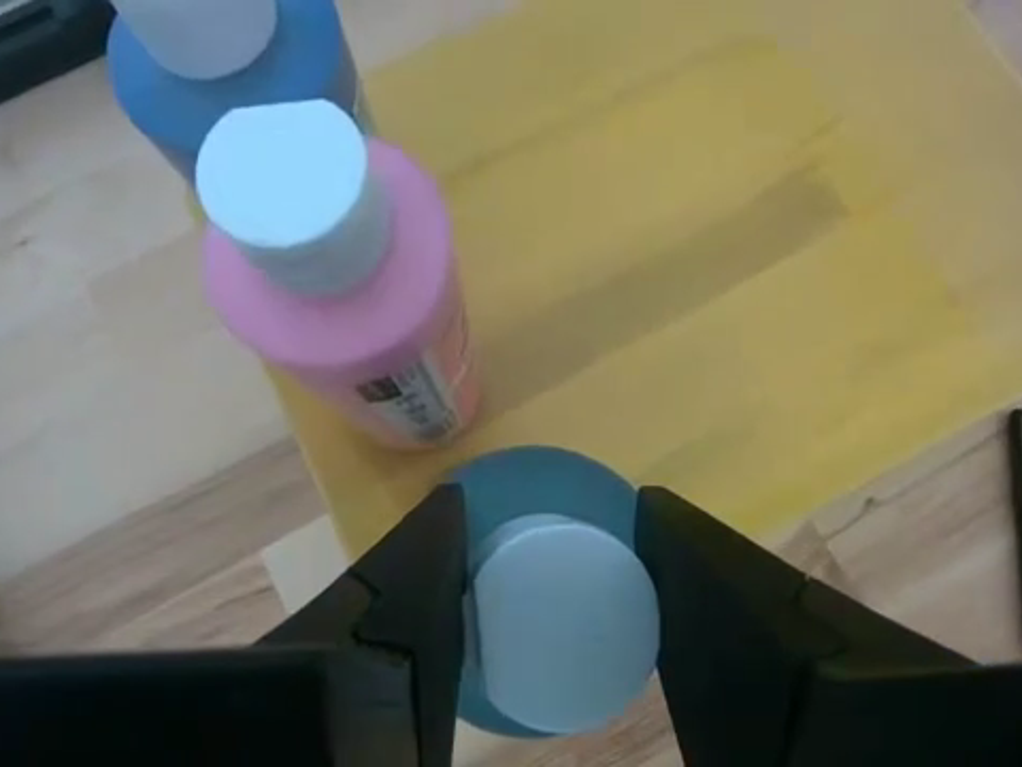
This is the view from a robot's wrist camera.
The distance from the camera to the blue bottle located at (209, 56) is 0.128 m.
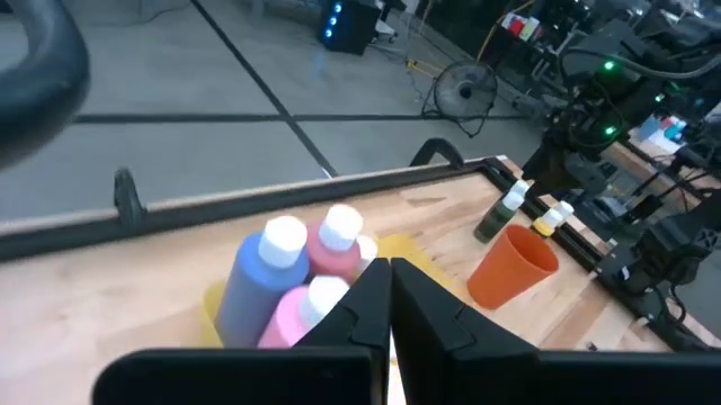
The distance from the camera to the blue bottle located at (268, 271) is 0.236 m.
